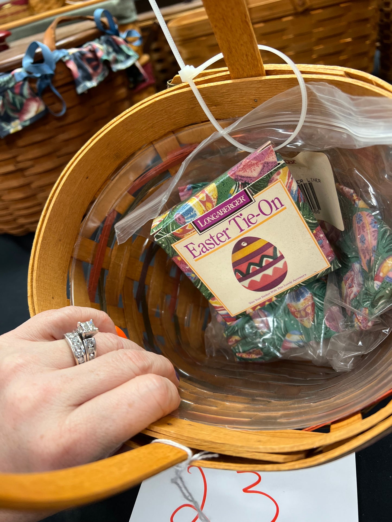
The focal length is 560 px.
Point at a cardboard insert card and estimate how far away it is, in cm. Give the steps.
Pixel: (247, 236)
Edge pixels: (162, 247), (319, 227)
Size in the image = sqrt((319 - 162)^2 + (247 - 227)^2) = 158 px
Physical size: about 9.1 cm
Depth = focal length * physical size / size in the image = 560 * 9.1 / 158 = 32.3 cm
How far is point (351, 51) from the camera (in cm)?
46.2
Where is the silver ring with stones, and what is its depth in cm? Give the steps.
Pixel: (76, 346)
Edge pixels: (70, 331), (82, 362)
Size in the image = sqrt((82 - 70)^2 + (362 - 331)^2) = 33 px
Physical size: about 1.5 cm
Depth = focal length * physical size / size in the image = 560 * 1.5 / 33 = 25.5 cm
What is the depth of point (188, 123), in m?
0.325
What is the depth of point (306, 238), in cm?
32.1
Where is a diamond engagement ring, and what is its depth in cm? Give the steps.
Pixel: (82, 342)
Edge pixels: (81, 364), (85, 321)
Size in the image = sqrt((85 - 81)^2 + (364 - 321)^2) = 43 px
Physical size: about 2.0 cm
Depth = focal length * physical size / size in the image = 560 * 2.0 / 43 = 26.0 cm
